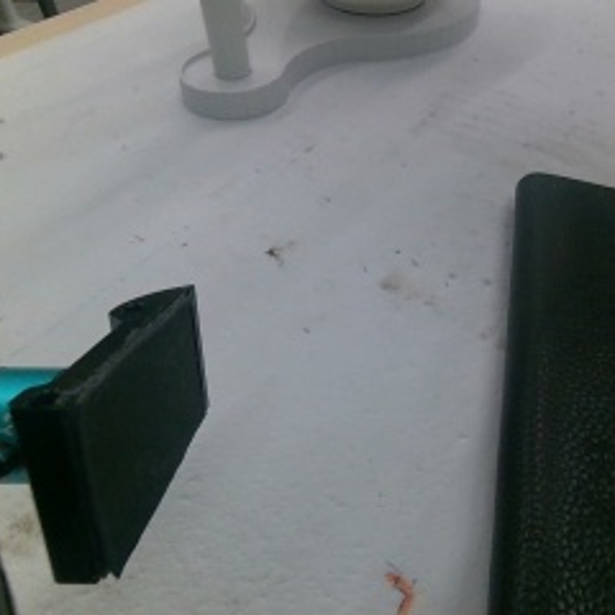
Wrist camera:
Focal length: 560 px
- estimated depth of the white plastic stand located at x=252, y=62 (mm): 320
